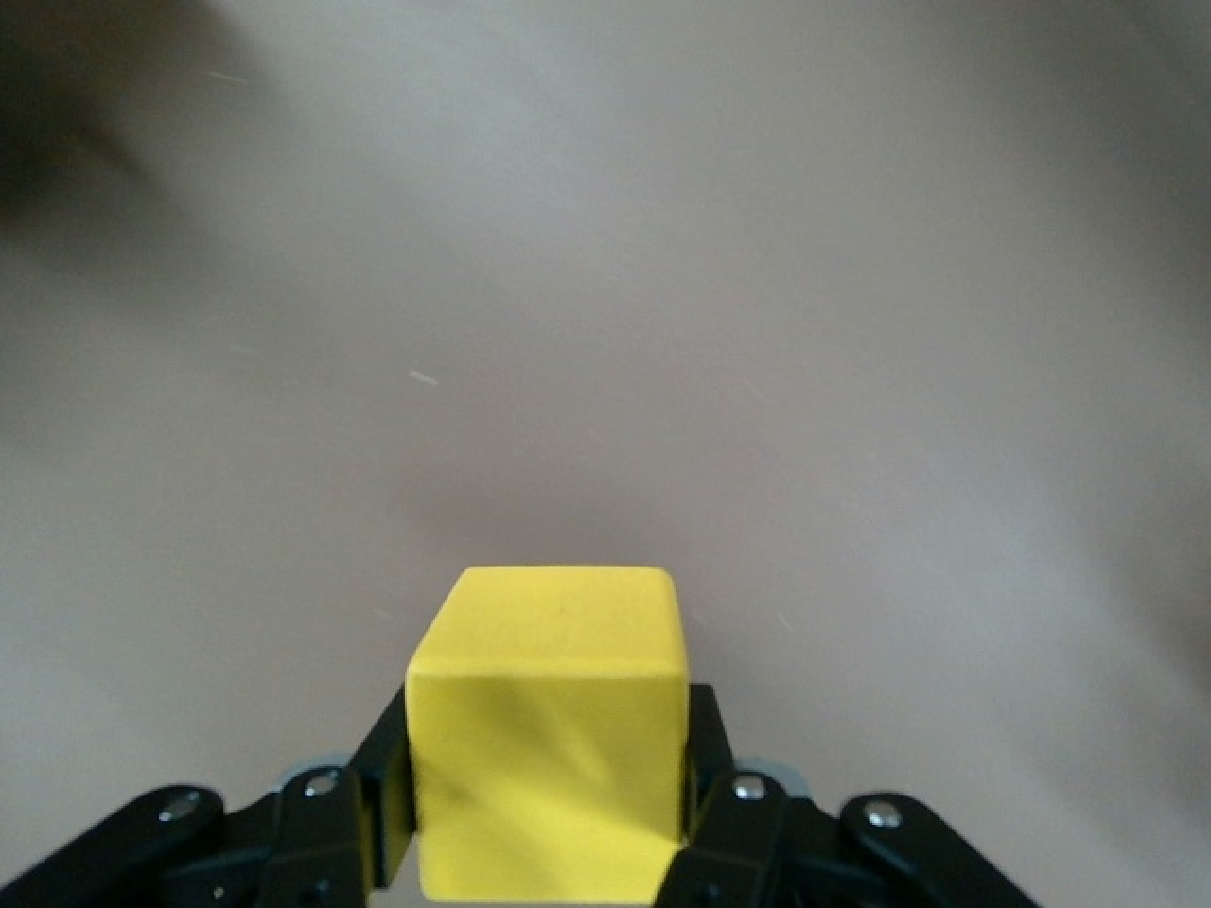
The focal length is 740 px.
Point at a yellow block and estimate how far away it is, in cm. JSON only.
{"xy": [549, 672], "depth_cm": 13.5}
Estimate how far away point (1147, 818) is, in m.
0.495
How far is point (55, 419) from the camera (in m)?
0.418
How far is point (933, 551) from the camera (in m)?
0.452
